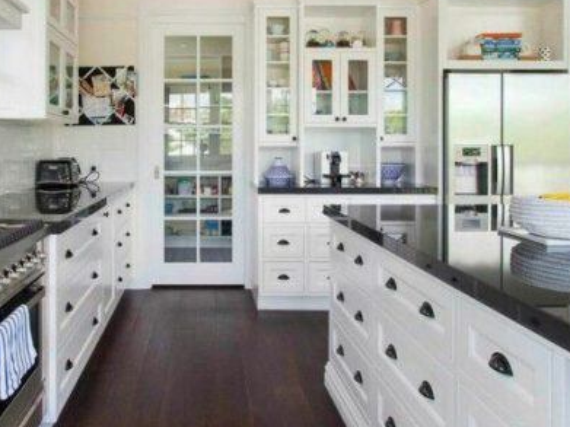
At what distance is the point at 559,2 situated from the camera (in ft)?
13.9

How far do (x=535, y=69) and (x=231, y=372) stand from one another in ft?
10.1

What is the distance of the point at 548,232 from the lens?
156 centimetres

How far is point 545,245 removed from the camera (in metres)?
1.57

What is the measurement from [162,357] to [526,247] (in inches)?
83.7

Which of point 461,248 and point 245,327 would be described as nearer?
point 461,248

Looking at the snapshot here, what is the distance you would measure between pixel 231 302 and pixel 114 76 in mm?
2077

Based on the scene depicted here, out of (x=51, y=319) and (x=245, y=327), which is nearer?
(x=51, y=319)

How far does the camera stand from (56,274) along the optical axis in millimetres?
2087

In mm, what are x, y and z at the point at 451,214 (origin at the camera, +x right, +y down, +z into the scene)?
(630, -4, 2248)

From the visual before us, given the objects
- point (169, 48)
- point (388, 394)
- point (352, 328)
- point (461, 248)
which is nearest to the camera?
point (461, 248)

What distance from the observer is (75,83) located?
3.86 meters

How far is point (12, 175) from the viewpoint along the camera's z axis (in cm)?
323

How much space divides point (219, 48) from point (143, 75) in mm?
682

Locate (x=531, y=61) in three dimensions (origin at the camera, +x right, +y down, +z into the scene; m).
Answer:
(1.76, -1.12, 4.17)

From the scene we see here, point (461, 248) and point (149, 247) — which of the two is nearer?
point (461, 248)

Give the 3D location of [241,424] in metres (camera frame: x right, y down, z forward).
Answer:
(-0.20, 0.89, 2.41)

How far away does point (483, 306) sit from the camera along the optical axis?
1.28m

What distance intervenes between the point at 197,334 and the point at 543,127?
9.34 ft

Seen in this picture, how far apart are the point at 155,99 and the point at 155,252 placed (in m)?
1.30

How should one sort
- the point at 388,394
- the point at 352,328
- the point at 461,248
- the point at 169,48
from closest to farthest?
the point at 461,248, the point at 388,394, the point at 352,328, the point at 169,48

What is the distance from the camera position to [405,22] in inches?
171

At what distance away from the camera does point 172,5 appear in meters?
4.36
